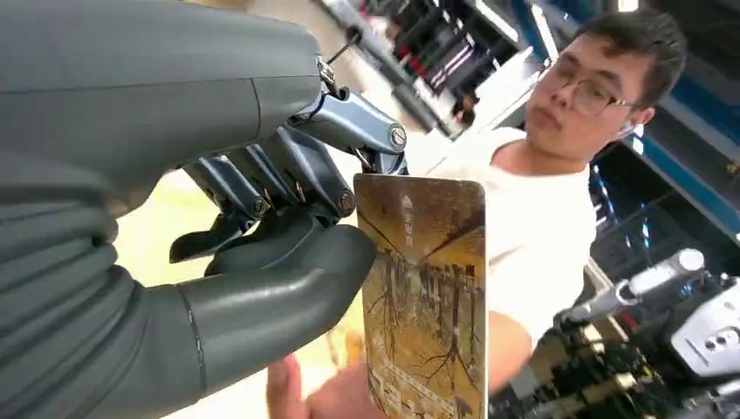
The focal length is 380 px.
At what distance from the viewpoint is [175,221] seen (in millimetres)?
433

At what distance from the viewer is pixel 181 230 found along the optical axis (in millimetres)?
432

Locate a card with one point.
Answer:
(425, 298)

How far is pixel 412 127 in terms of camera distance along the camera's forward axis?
0.472 metres

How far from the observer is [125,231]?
0.380 m

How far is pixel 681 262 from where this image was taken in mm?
1509

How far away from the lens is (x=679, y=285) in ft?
4.992
